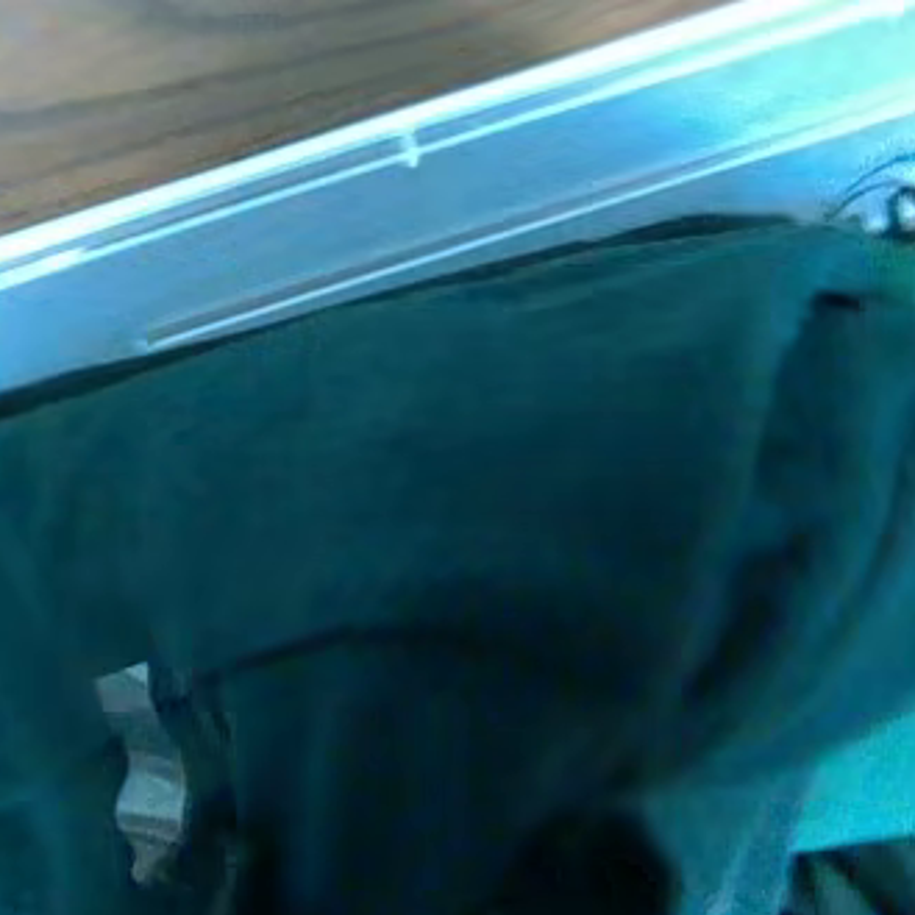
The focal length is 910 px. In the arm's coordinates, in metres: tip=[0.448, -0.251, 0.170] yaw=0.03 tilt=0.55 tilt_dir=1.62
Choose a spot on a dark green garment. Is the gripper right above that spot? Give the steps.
Dark green garment: pixel (543, 538)
Spot straight below the gripper: (336, 668)
Error right in the image ≈ 0.033 m
Error up in the image ≈ 0.032 m
Image right, in the arm's axes = (cos(yaw), sin(yaw)) = (cos(0.03), sin(0.03)) = (1.000, 0.030)
Image up, in the arm's axes = (-sin(yaw), cos(yaw)) = (-0.030, 1.000)
Move = error right × image right + error up × image up = 0.033 × (1.000, 0.030) + 0.032 × (-0.030, 1.000) = (0.032, 0.033) m
New position = tip + move = (0.448, -0.251) + (0.032, 0.033) = (0.480, -0.218) m
Length of the move = √(0.032² + 0.033²) = 0.046 m
Lined up (within 0.02 m)? 0.046 ≥ 0.02, so no
